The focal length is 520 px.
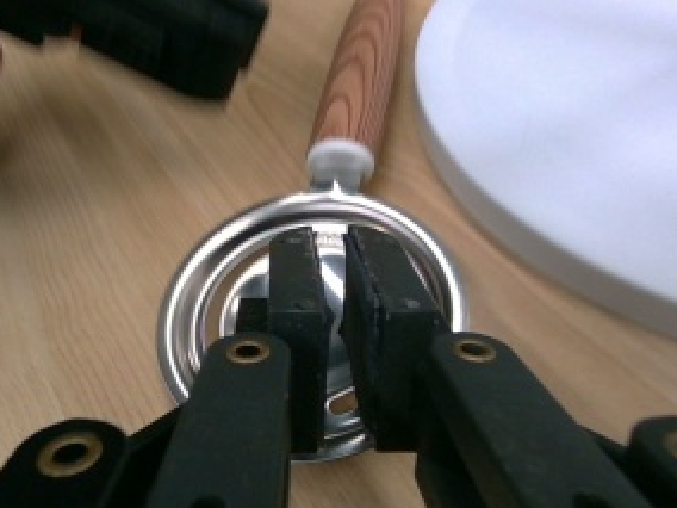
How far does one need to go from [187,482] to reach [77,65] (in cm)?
23.3

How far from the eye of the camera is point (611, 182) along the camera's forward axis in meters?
0.138

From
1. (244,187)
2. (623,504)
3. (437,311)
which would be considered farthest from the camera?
(244,187)

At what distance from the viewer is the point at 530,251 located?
135mm

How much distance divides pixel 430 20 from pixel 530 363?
0.418 ft

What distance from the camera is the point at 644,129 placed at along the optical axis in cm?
14.7

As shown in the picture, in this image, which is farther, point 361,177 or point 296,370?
point 361,177

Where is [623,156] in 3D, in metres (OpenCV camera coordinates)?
(0.075, -0.026, 0.143)

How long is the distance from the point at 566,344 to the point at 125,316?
0.115m

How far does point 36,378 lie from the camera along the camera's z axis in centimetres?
13.5

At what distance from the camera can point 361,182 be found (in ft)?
0.498

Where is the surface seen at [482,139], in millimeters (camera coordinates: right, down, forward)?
(41, -33, 151)

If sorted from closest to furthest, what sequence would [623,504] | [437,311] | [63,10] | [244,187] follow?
1. [623,504]
2. [437,311]
3. [63,10]
4. [244,187]

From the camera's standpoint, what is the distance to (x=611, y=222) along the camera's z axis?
0.425 feet

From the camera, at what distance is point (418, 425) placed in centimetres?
7.9

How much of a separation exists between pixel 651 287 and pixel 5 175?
0.210 m

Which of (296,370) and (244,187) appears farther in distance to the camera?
(244,187)

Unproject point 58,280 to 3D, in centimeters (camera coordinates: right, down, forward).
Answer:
(-8.7, 0.8, 15.4)

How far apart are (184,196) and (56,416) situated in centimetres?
7.6

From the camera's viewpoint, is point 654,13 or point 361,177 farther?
point 654,13

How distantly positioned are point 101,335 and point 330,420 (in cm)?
7.9

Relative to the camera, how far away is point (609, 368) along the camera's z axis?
119 mm

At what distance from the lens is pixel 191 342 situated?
0.119 metres
